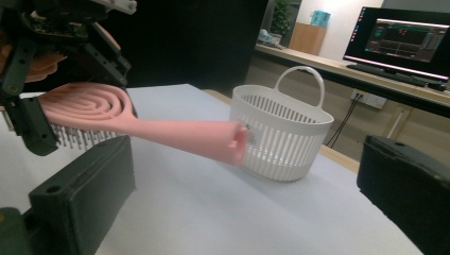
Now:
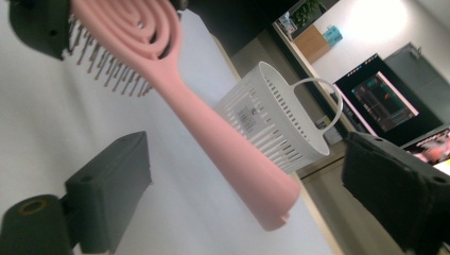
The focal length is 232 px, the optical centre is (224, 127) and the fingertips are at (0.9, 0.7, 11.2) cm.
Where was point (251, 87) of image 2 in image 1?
[236, 110]
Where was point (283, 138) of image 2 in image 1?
[281, 132]
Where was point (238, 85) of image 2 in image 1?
[231, 112]
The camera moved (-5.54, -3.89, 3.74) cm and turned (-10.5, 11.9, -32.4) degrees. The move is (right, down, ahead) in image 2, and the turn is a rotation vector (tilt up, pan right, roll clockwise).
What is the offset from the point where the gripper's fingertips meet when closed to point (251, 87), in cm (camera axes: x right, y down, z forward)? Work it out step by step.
Same point in image 1: (236, 110)
Lens distortion: small
With the camera's turn undone = (236, 110) rotated by (10.5, -11.9, 32.4) degrees = (209, 64)
Disparity in x = 209 - 251 = -42 px
Pixels from centre = 209 - 224 = -15 px
Depth = (focal length · move right - pixels from centre · move ahead) / disparity = (232 · (-5.54) - (-15) · 3.74) / (-42) = (-1285.28 - (-56.1)) / (-42) = -1229.18 / (-42) = 29.3 cm
Right of the camera = (x - centre x) · depth / focal length = (251 - 224) · 29.3 / 232 = 3.4 cm
Down from the camera = (y - centre y) · depth / focal length = (87 - 127) · 29.3 / 232 = -5.1 cm
From the fingertips = (right, down, depth) - fingertips = (3.4, -5.1, 29.3) - (0.9, 0.7, 11.2) = (2.5, -5.8, 18.1) cm
Between the fingers? no
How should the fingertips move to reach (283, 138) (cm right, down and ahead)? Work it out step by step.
Same point in image 1: (281, 132)
Lens distortion: small
With the camera's turn undone = (281, 132) rotated by (10.5, -11.9, 32.4) degrees = (235, 108)
Disparity in x = 235 - 283 = -48 px
Pixels from centre = 235 - 224 = 11 px
Depth = (focal length · move right - pixels from centre · move ahead) / disparity = (232 · (-5.54) - 11 · 3.74) / (-48) = (-1285.28 - 41.14) / (-48) = -1326.42 / (-48) = 27.6 cm
Right of the camera = (x - centre x) · depth / focal length = (283 - 224) · 27.6 / 232 = 7.0 cm
Down from the camera = (y - centre y) · depth / focal length = (138 - 127) · 27.6 / 232 = 1.3 cm
From the fingertips = (right, down, depth) - fingertips = (7.0, 1.3, 27.6) - (0.9, 0.7, 11.2) = (6.1, 0.6, 16.4) cm
Between the fingers? no
